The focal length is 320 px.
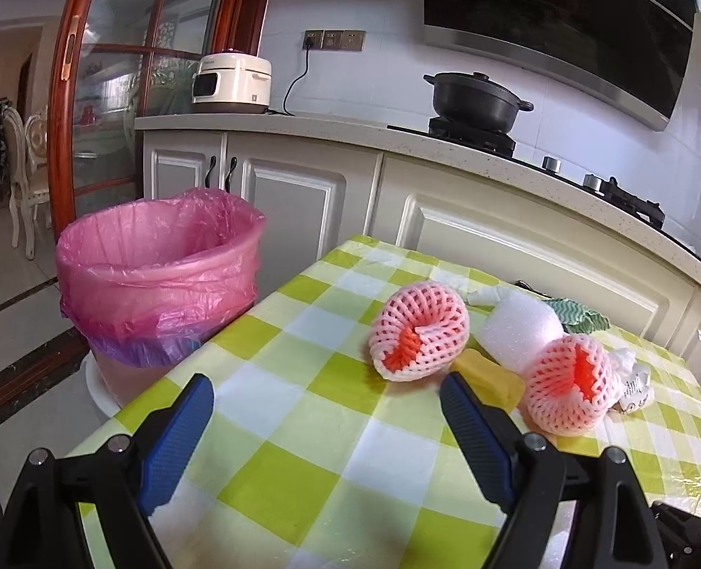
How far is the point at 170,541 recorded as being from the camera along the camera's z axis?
110 mm

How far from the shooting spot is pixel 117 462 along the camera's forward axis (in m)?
0.055

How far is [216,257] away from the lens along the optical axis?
25.2cm

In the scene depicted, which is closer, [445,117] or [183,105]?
[445,117]

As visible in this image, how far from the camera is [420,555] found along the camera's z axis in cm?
13.2

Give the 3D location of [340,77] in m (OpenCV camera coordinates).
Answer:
(-0.025, -0.783, 1.033)

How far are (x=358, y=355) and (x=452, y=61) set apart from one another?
1079 millimetres

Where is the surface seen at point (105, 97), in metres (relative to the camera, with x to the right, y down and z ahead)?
(-0.790, -0.633, 0.687)

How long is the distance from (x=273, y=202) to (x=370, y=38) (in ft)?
2.653

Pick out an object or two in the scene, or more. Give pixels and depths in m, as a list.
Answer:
- green checked table (287, 450): 0.188 m
- yellow sponge (490, 380): 0.233 m
- rice cooker (232, 78): 0.813 m
- black pot (477, 99): 0.610 m
- pink bag (157, 283): 0.219 m
- green cloth (578, 312): 0.287 m

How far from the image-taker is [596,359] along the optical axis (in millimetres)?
193

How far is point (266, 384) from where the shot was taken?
0.774 feet

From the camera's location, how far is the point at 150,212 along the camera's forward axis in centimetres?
37.5

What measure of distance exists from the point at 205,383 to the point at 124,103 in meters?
1.192

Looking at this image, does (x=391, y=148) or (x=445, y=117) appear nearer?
(x=391, y=148)

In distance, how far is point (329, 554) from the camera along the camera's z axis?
0.128 metres

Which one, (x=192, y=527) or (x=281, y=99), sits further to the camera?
(x=281, y=99)

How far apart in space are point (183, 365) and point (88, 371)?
0.275 meters
